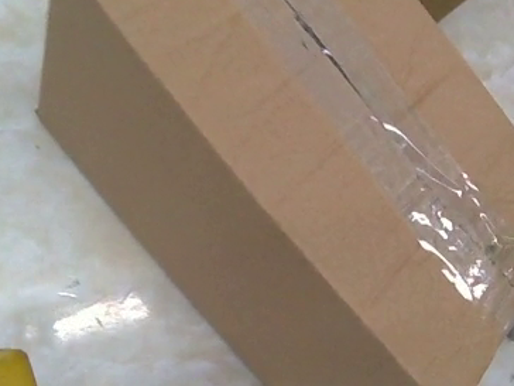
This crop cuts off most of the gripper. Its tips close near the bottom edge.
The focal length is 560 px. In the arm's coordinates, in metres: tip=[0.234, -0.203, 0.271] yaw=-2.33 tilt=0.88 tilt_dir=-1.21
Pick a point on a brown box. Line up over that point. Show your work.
Brown box: pixel (252, 88)
Where the gripper would land: (96, 363)
Offset right in the picture ≈ 0.023 m
Offset up in the picture ≈ 0.102 m
Picture right, in the arm's axes = (cos(yaw), sin(yaw)) = (cos(-2.33), sin(-2.33)) = (-0.688, -0.725)
Picture up, in the arm's axes = (-sin(yaw), cos(yaw)) = (0.725, -0.688)
Move = offset right × picture right + offset up × picture up = 0.023 × (-0.688, -0.725) + 0.102 × (0.725, -0.688) = (0.058, -0.087) m
Goal = tip + move = (0.234, -0.203) + (0.058, -0.087) = (0.292, -0.290) m
Length of the move = √(0.058² + (-0.087)²) = 0.105 m
Lined up to begin with (within 0.02 m)? 0.105 ≥ 0.02, so no
